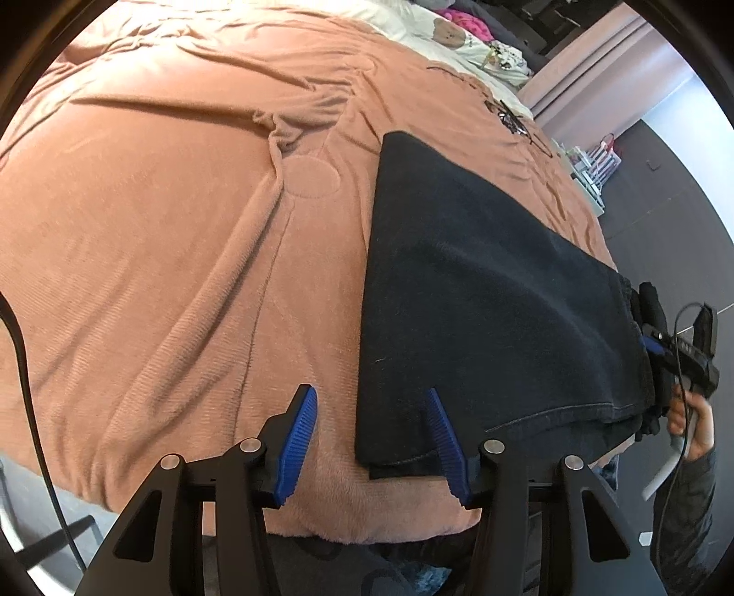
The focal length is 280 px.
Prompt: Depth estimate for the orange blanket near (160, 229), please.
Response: 13.2 centimeters

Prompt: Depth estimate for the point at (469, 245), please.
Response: 19.5 centimeters

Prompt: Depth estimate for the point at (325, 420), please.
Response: 14.1 centimeters

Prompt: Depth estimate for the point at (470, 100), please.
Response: 46.1 centimeters

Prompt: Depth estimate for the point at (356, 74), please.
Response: 30.6 centimeters

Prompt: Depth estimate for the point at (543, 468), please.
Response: 6.5 centimeters

